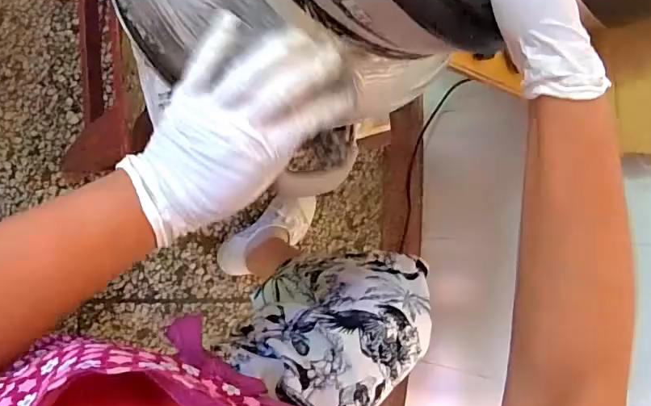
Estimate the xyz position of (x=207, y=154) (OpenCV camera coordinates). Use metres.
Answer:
(-0.072, -0.030, 0.299)

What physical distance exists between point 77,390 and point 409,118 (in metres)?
1.14

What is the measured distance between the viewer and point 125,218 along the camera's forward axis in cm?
28.1

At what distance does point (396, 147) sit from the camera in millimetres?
1205

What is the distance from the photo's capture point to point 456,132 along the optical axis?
125.8cm

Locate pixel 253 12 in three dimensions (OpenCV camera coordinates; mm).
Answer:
(-39, -111, 274)

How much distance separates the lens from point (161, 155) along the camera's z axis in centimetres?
30.7

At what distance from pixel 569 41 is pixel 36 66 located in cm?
76.6

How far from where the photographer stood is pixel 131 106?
34.4 cm

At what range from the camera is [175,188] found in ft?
1.00

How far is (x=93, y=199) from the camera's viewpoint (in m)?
0.27

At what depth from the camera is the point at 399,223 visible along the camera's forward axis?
1.20 metres

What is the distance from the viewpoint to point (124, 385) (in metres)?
0.22

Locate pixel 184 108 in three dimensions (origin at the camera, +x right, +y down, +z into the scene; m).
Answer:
(-0.087, -0.060, 0.299)
